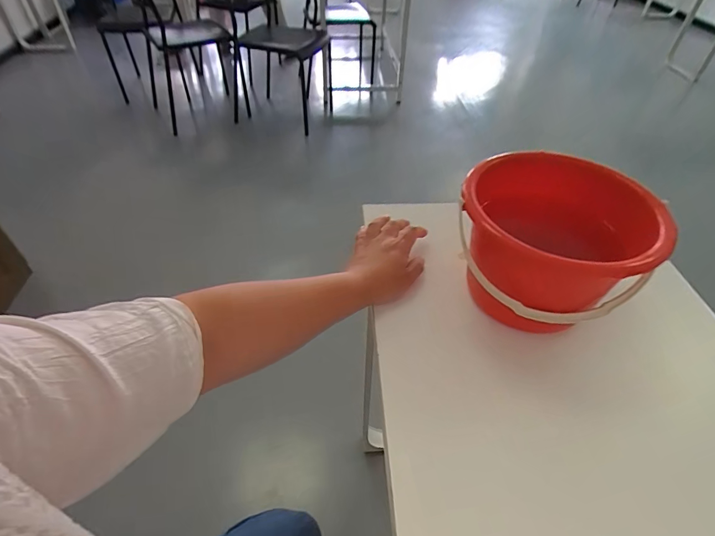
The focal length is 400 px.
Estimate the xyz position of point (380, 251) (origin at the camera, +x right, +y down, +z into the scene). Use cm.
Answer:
(2.7, -2.0, 47.8)

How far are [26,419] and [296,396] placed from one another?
88.6 centimetres

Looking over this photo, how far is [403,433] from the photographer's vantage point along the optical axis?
75.8 centimetres

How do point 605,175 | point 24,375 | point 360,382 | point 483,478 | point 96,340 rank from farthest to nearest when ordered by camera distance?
point 360,382, point 483,478, point 605,175, point 96,340, point 24,375

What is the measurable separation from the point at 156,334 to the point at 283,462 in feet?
3.089

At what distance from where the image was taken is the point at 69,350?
23.3 cm

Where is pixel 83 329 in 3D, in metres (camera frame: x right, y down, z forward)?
(-0.171, 0.039, 0.252)

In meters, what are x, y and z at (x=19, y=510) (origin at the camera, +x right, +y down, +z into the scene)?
(-0.154, 0.111, 0.184)

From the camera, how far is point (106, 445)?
239 mm

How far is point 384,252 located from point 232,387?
0.762 m

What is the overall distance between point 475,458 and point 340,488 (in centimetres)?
48.9

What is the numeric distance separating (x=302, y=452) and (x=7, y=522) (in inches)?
38.57

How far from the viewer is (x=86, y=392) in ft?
0.746

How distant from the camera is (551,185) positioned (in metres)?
0.446

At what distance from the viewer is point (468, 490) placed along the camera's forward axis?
722mm

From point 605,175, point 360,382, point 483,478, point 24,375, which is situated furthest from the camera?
point 360,382

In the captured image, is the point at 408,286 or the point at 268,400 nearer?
the point at 408,286

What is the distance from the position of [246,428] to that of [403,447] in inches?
20.13

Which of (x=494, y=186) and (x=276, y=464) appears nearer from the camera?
(x=494, y=186)

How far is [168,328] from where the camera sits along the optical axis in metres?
0.288

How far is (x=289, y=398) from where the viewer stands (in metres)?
1.056

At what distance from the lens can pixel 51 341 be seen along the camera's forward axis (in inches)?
9.03

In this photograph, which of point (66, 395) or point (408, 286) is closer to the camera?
point (66, 395)
